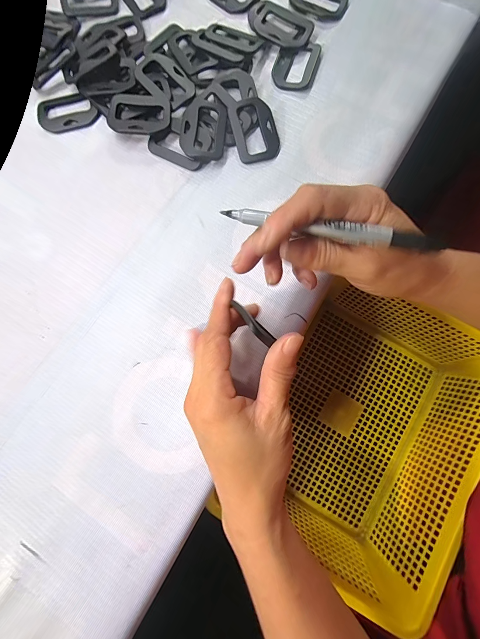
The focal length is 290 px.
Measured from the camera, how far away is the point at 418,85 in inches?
11.58

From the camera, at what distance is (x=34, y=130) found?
0.299m

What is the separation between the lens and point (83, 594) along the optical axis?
0.691 ft

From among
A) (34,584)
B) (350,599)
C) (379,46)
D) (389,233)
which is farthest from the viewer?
(379,46)

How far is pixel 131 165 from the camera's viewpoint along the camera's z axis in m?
0.289

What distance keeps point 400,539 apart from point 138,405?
12.58 inches

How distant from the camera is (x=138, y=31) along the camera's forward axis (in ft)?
1.053

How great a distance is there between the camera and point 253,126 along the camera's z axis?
0.290m

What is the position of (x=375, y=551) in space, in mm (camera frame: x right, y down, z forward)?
(154, 266, 334)

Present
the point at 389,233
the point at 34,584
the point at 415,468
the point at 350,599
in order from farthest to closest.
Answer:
the point at 415,468
the point at 350,599
the point at 34,584
the point at 389,233

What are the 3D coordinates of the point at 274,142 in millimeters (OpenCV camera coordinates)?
(33, -172, 284)

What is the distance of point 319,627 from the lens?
6.82 inches

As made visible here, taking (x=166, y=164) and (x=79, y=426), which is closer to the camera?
(x=79, y=426)

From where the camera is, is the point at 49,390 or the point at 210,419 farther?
the point at 49,390

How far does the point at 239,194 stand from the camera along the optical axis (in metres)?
0.279

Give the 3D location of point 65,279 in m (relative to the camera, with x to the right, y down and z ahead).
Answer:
(-0.157, -0.036, 0.263)

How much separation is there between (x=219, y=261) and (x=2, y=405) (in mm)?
218

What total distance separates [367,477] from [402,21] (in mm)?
531

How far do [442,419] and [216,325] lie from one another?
0.338 metres

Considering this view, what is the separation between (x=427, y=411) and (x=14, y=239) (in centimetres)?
50.9

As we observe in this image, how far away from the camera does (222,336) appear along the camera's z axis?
17.9cm

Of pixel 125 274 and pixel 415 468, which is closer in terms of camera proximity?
pixel 125 274

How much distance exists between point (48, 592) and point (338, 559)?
267 millimetres
